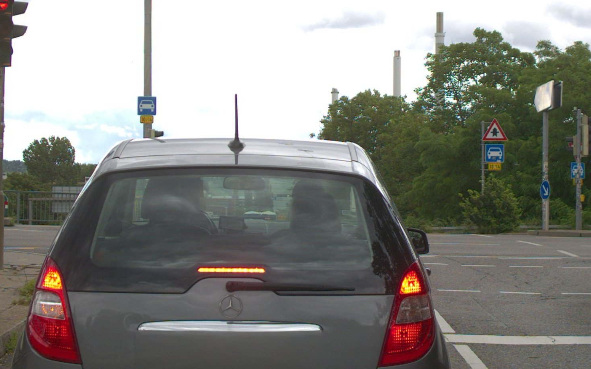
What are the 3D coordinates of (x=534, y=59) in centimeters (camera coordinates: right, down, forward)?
(1289, -672, 7381)

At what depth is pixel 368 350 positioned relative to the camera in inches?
200

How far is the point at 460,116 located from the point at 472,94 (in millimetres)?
2865

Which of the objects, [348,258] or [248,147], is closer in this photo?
[348,258]

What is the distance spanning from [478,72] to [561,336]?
61582mm

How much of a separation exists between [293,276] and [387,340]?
20.5 inches

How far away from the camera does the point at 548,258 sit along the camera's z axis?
21.2m

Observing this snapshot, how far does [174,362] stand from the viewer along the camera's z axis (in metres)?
5.07

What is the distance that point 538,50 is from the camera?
2907 inches

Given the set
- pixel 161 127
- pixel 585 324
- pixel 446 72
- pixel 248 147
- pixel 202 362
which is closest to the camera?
pixel 202 362

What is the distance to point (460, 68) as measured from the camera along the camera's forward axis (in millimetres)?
72436

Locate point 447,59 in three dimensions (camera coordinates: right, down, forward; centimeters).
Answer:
(848, -692, 7633)

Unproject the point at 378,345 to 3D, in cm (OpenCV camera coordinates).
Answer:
(31, 59, 509)

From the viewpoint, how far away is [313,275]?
17.8 feet

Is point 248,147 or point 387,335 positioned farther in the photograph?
point 248,147

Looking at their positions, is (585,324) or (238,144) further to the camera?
(585,324)

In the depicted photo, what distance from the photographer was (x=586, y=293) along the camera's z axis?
15830mm

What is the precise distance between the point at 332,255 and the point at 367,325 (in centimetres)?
54

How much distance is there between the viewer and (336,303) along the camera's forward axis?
5071 millimetres

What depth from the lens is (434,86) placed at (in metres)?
75.7

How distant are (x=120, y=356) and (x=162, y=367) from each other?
160mm

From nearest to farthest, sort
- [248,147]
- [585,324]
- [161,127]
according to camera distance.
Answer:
[248,147] < [585,324] < [161,127]

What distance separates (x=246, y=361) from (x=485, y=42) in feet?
229
